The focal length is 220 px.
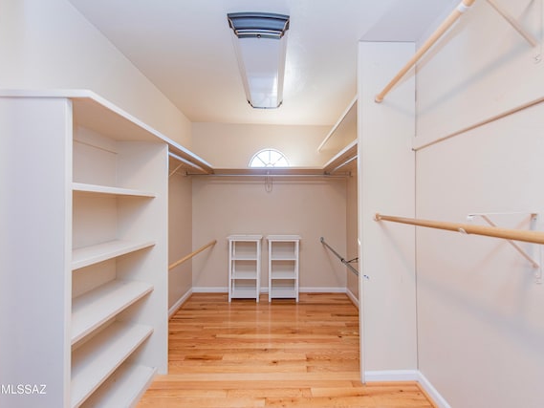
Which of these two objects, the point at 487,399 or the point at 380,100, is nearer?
the point at 487,399

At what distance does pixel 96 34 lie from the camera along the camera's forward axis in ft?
4.72

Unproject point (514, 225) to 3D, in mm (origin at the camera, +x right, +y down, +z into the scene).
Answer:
(1008, 92, 942)

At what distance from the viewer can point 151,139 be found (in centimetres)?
156

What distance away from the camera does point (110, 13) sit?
1330 mm

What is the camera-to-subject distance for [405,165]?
1.61m

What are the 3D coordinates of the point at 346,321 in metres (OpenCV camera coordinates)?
(0.81, 1.29, 2.45)

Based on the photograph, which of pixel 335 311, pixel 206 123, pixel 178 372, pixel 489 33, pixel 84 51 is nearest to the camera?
pixel 489 33

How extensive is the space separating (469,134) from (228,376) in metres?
2.16

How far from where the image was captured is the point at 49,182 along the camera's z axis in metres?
0.88

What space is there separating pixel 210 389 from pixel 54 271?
1272mm

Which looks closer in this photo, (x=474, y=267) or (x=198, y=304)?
(x=474, y=267)

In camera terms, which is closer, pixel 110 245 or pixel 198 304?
pixel 110 245

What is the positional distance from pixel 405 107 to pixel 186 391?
2.48m

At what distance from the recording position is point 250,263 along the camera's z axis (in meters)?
3.25

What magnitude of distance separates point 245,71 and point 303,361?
2.38 metres

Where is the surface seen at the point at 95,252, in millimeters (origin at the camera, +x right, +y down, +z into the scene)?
(-950, 262, 1180)

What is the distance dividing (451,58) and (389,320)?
169 centimetres

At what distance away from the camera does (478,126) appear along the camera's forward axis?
3.66 feet

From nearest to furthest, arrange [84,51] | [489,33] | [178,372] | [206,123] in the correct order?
[489,33], [84,51], [178,372], [206,123]

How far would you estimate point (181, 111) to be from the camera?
9.29ft

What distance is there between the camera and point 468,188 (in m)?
1.17

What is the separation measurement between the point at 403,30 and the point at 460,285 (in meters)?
1.63
